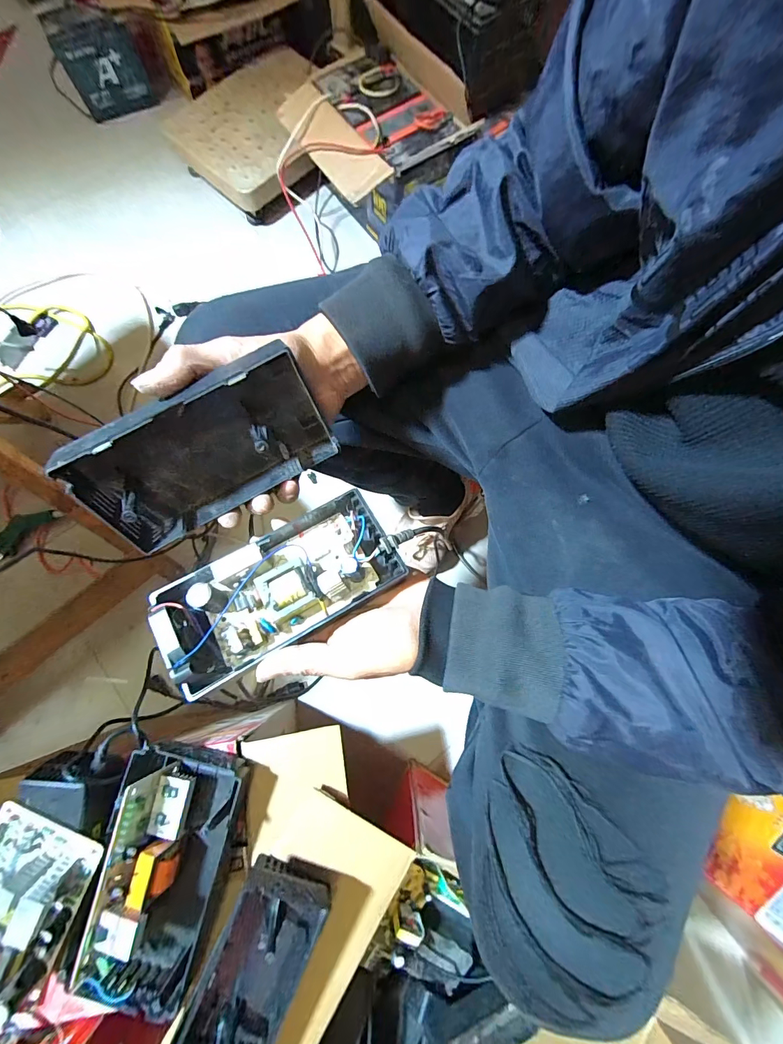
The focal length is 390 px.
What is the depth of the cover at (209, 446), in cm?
27.2
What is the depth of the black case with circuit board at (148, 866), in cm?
40.5
